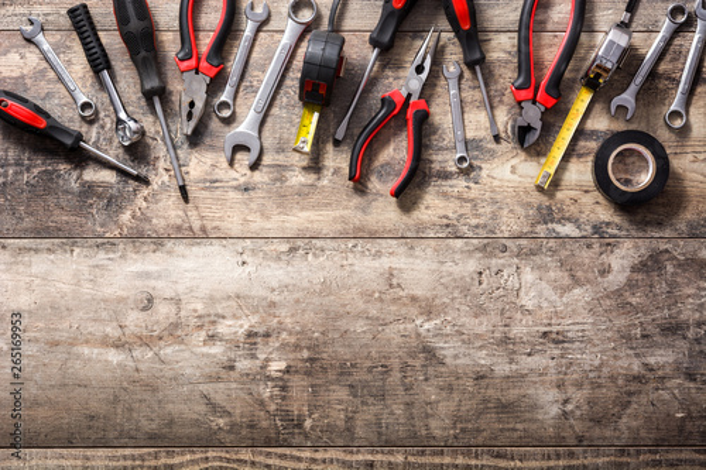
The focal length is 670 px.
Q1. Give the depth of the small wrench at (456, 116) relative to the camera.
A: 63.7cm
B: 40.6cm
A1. A: 63.7cm

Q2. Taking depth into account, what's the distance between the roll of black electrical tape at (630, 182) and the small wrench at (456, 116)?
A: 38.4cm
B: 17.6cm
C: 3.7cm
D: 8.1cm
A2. B: 17.6cm

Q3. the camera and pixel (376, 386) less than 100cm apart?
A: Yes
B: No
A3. A: Yes

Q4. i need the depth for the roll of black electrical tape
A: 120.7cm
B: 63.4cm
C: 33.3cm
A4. B: 63.4cm

